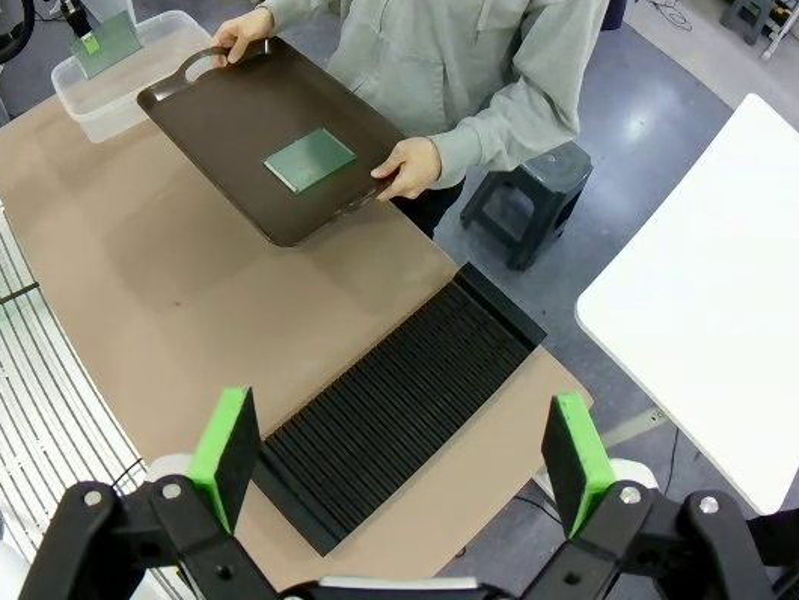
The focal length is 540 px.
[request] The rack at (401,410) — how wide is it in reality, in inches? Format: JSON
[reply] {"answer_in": 7.0}
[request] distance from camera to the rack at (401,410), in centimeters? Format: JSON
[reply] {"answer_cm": 77.2}
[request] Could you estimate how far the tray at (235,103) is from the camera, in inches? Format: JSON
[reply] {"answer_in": 32.8}
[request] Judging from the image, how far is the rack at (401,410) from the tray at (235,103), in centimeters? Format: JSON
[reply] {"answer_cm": 54.5}
